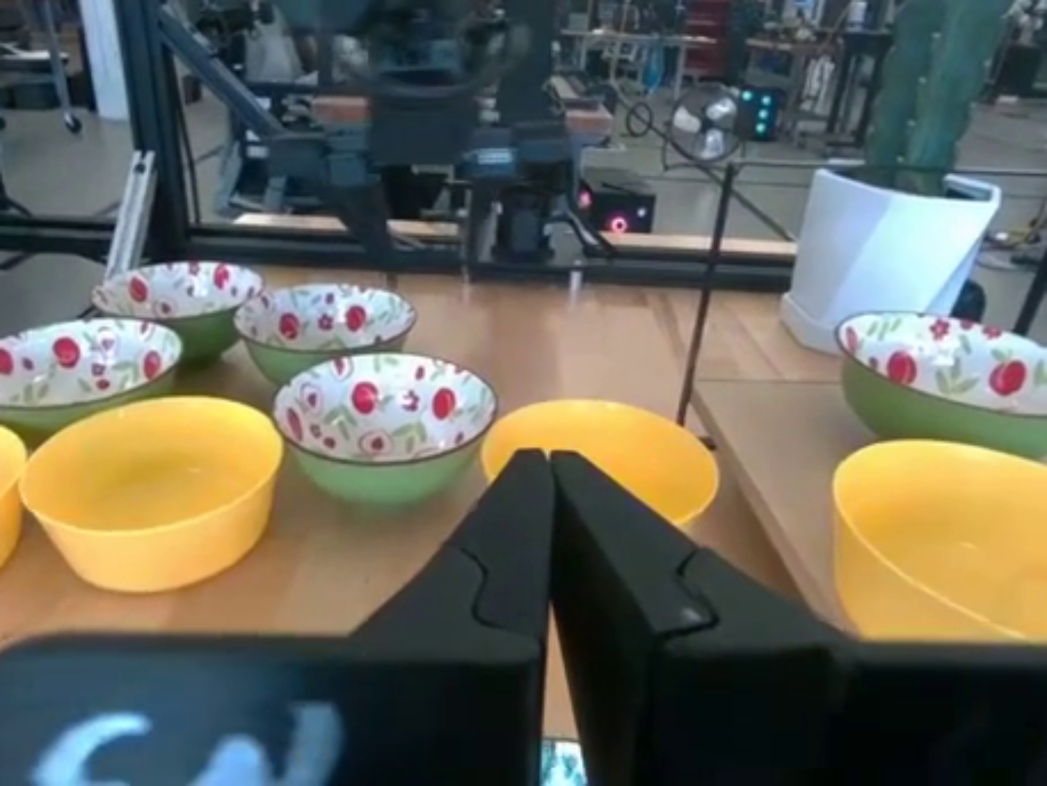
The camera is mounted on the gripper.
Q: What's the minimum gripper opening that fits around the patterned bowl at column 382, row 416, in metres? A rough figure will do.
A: 0.12 m
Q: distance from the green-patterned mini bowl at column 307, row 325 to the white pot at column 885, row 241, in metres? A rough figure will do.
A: 0.44 m
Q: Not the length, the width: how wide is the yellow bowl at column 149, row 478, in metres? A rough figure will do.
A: 0.11 m
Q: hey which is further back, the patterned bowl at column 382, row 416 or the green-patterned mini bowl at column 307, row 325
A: the green-patterned mini bowl
